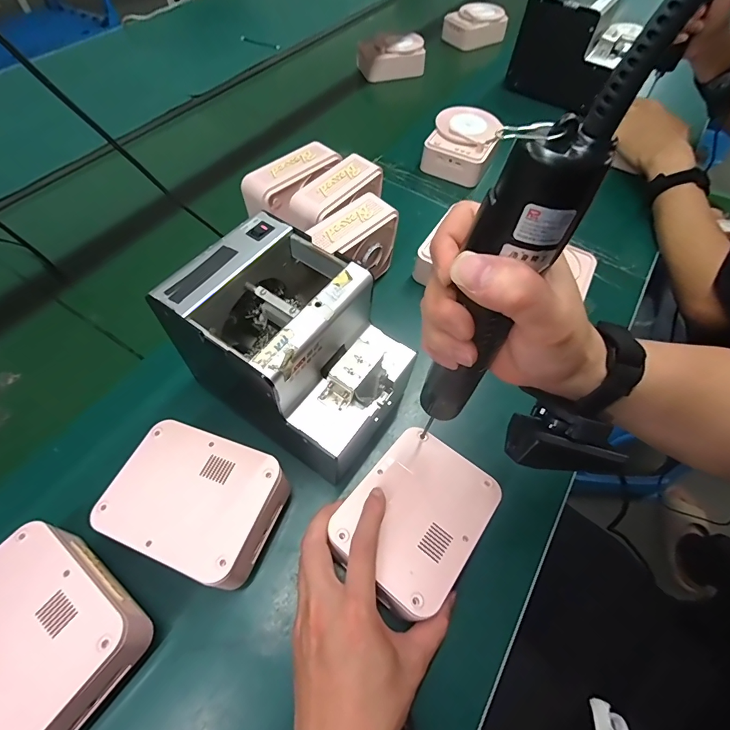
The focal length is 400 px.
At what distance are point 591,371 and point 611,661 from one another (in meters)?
0.356

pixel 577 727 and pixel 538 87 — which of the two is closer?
pixel 577 727

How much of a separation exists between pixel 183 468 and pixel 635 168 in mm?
767

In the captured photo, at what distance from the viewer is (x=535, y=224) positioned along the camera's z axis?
0.533 feet

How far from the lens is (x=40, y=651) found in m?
0.252

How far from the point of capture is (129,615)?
0.281 m

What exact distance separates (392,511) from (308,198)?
1.105 feet

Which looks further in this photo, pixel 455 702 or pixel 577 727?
pixel 577 727

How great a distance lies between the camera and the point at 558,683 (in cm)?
39.0

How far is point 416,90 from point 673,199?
579 mm

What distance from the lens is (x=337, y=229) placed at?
41.1 centimetres

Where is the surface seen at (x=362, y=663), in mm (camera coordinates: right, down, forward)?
(-1, 183, 242)

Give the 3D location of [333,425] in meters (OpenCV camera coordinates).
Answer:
(-0.026, 0.049, 0.321)

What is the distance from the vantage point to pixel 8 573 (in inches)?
10.99

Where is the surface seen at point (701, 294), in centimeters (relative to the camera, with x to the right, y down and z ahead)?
(42.3, -8.9, 49.7)

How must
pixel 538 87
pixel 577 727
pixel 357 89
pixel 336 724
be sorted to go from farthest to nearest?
pixel 357 89, pixel 538 87, pixel 577 727, pixel 336 724

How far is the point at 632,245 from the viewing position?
1.822ft

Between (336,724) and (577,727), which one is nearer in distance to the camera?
(336,724)

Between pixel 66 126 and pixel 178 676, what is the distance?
887 millimetres

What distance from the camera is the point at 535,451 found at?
0.247m

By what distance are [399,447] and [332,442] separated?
66 mm

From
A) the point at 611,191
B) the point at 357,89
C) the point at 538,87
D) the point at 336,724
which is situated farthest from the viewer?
the point at 357,89

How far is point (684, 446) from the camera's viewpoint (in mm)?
278
